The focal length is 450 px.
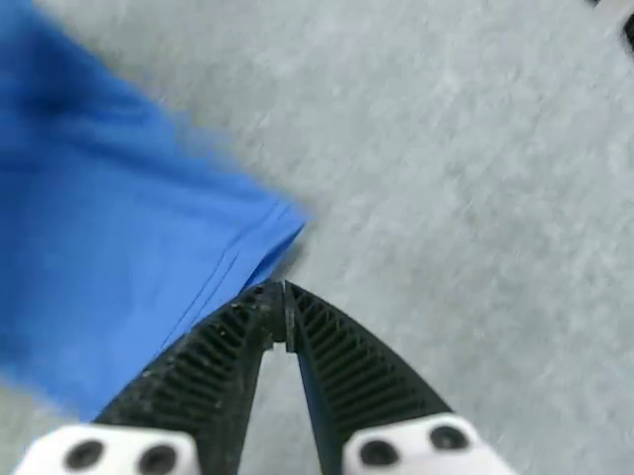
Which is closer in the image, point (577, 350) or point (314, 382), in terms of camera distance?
point (314, 382)

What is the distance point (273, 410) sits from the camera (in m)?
0.268

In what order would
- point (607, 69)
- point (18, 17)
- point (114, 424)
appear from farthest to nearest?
point (607, 69) > point (18, 17) > point (114, 424)

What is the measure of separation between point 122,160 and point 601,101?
0.974 ft

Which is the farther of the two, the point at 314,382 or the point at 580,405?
the point at 580,405

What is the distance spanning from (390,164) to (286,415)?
163mm

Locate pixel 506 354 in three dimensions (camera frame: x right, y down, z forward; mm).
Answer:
(128, 81, 295)

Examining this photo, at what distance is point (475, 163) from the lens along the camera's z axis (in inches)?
11.00

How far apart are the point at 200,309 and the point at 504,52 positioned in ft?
0.777

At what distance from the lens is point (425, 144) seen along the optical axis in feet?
0.894

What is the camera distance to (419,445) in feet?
0.247

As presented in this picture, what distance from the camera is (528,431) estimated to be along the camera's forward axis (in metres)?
0.304

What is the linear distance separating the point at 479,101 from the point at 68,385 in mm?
286

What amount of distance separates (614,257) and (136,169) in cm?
31.0

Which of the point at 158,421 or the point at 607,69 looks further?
the point at 607,69

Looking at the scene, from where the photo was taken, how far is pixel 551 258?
29.5 cm

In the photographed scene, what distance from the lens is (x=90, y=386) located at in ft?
0.800

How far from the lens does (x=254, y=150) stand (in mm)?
254

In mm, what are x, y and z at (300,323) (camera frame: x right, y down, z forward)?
(-3, 23, 114)

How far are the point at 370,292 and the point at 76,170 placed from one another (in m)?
0.178

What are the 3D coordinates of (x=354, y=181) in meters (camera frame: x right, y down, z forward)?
(0.025, -0.030, 0.266)

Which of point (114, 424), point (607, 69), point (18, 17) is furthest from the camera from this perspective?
point (607, 69)

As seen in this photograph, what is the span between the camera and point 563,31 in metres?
0.282
